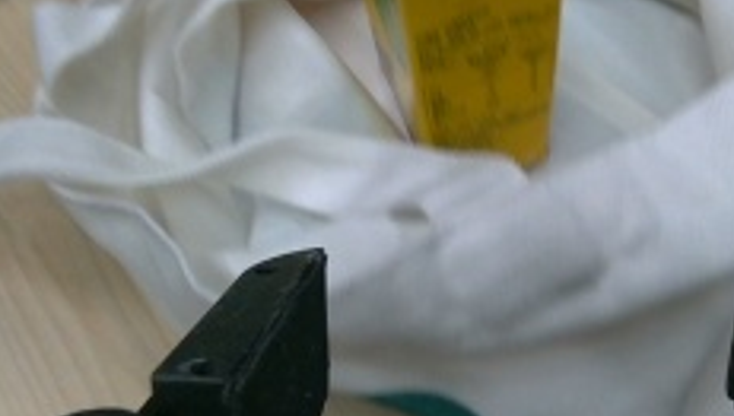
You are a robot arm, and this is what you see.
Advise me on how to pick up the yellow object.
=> Grip its sides gently, avoiding the cloth.
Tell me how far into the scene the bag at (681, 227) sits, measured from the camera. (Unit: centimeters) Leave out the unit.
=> 13.8
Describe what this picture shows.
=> A black gripper finger is in front of a crumpled white fabric item, possibly a bag, with a yellow box with dark markings resting in or against it on a pale wood-grain surface.
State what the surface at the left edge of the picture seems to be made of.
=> It seems to be made of light-coloured wood or a wood-look material.
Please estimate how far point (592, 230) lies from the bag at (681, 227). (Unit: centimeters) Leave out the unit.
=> 1.9
